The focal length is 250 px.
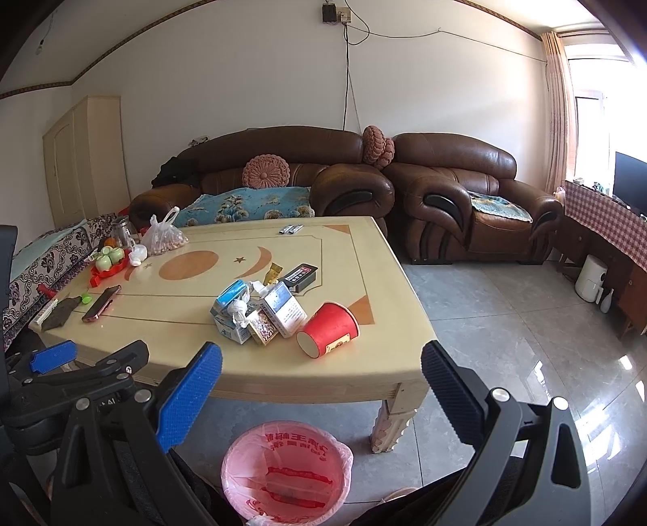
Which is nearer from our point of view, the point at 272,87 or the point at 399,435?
the point at 399,435

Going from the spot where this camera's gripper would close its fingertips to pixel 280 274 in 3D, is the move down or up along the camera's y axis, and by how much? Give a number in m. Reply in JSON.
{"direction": "up", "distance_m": 0.033}

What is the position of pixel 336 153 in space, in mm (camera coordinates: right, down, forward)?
(125, -942, 1794)

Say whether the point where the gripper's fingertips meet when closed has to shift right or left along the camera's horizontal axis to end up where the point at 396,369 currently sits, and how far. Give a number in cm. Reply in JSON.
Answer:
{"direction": "right", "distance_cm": 12.2}

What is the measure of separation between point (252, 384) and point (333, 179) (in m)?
1.215

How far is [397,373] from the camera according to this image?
0.367 m

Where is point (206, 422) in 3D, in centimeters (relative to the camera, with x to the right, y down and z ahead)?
(-40.1, 52.6, 69.8)

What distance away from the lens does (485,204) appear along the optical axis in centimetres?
142.1

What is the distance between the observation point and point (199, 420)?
0.701 m

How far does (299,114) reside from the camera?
6.165 ft

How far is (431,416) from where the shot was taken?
2.274 feet

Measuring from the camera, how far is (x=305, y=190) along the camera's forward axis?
65.67 inches

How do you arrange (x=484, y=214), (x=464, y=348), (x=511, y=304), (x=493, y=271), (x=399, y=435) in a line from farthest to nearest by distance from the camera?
1. (x=493, y=271)
2. (x=484, y=214)
3. (x=511, y=304)
4. (x=464, y=348)
5. (x=399, y=435)

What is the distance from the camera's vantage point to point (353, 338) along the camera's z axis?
0.435 metres

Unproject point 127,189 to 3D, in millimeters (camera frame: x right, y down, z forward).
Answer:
(-2317, -1015, 2203)

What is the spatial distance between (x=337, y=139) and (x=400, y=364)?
6.100 feet

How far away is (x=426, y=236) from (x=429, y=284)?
1.056 ft

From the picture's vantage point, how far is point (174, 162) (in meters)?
1.720

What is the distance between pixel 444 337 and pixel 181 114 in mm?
2835

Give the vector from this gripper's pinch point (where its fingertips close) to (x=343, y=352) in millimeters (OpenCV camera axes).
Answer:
(38, 98, 279)

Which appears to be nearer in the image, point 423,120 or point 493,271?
point 493,271

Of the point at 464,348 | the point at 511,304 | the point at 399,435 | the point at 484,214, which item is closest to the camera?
the point at 399,435

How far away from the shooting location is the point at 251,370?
1.236ft

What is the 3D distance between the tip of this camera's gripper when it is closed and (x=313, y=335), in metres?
0.251

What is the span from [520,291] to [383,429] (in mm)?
1420

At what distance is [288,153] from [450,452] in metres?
2.068

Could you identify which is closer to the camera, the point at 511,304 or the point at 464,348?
the point at 464,348
